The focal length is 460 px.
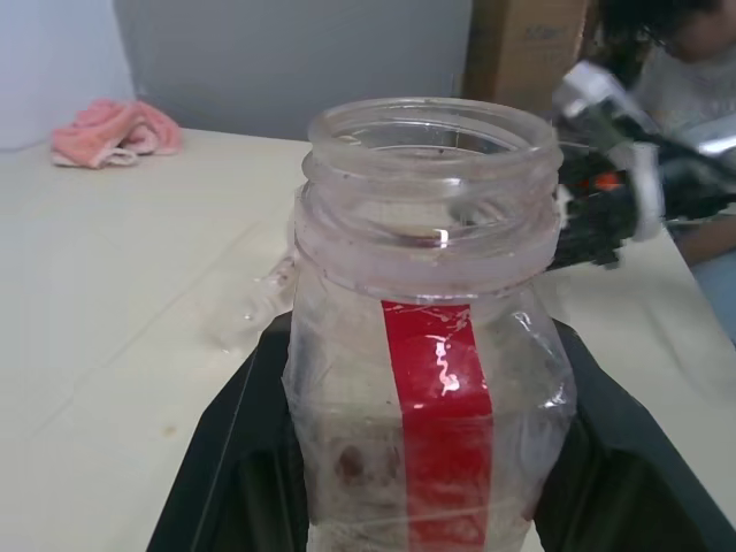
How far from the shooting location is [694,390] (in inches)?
11.50

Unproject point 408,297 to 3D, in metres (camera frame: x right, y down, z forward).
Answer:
(0.005, 0.002, 0.062)

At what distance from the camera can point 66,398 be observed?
27.0 cm

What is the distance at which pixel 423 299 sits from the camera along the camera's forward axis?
0.062 meters

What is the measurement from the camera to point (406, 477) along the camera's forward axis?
61mm

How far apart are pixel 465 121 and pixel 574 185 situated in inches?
9.43

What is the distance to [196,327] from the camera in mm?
329

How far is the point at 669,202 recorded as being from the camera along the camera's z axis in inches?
10.46

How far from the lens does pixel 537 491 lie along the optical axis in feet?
0.218

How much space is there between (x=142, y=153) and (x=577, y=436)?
757mm

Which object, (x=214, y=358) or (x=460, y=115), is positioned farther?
(x=214, y=358)

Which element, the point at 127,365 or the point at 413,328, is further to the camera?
the point at 127,365

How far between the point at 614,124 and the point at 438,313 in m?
0.266

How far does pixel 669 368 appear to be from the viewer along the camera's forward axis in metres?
0.308

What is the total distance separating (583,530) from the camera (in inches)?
2.49

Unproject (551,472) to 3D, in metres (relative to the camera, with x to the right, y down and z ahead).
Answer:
(0.025, 0.027, 0.065)

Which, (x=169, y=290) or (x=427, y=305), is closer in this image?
(x=427, y=305)

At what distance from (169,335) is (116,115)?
0.517 meters

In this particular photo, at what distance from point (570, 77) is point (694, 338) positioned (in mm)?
209

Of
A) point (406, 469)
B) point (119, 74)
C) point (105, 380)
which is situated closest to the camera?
point (406, 469)

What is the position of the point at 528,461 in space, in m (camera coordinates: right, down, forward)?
(0.021, 0.025, 0.062)

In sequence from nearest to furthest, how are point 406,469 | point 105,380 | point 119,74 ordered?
point 406,469 → point 105,380 → point 119,74

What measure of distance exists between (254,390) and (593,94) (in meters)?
0.293
